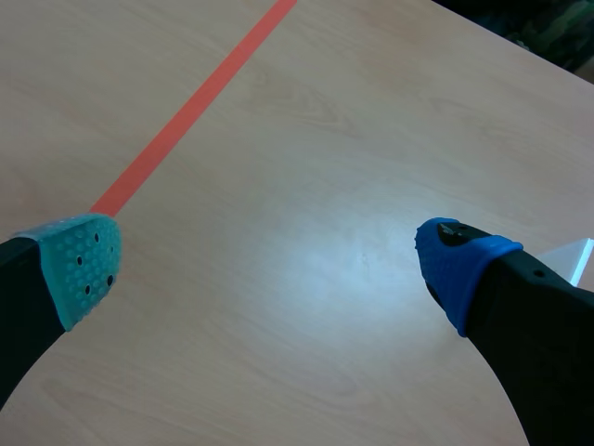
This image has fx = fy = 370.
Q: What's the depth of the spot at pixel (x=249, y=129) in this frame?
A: approx. 36.6 cm
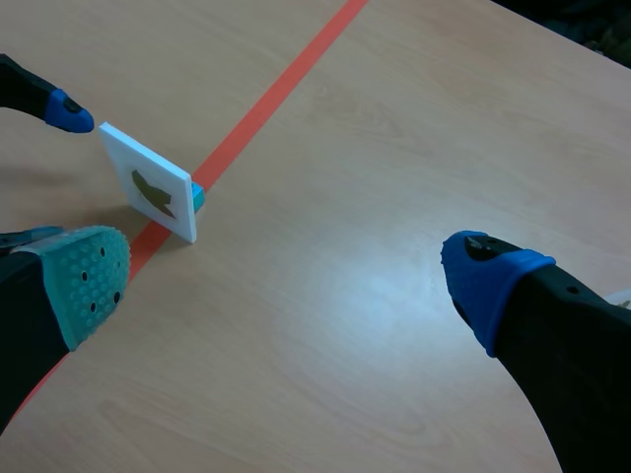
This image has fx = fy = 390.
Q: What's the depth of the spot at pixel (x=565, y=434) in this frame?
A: approx. 7.1 cm
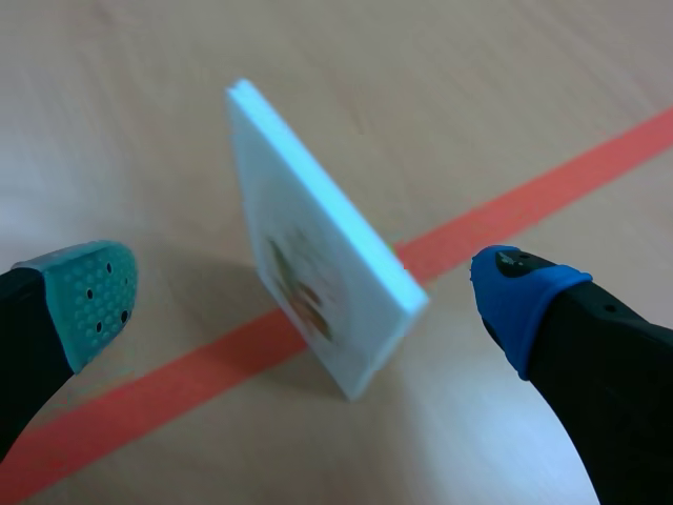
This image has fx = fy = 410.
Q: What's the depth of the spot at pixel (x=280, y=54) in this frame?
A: approx. 23.2 cm
